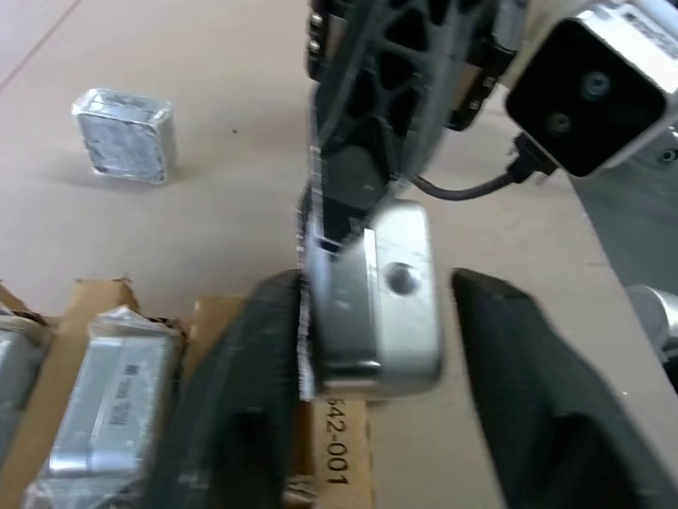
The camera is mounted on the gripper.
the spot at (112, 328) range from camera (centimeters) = 12.8
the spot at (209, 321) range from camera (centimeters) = 14.8
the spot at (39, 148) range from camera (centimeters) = 23.0
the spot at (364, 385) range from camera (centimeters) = 7.8
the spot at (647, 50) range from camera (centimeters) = 10.7
